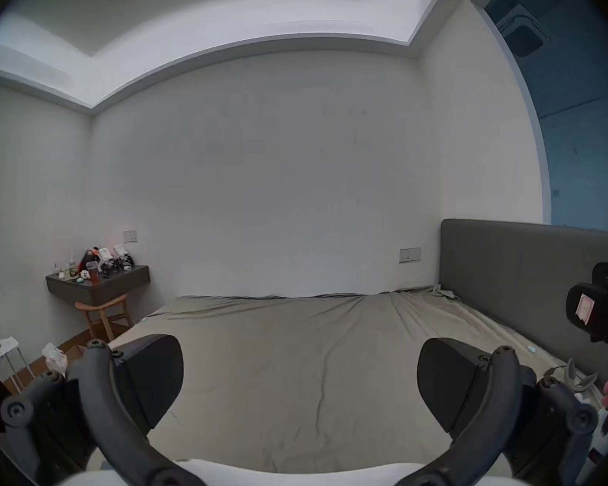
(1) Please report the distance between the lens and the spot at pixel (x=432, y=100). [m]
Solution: 1.18 m
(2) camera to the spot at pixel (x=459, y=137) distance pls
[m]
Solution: 1.01 m
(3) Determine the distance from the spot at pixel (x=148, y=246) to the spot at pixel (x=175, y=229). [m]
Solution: 0.32 m
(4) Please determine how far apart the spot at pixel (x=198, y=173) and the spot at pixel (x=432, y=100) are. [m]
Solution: 1.86 m
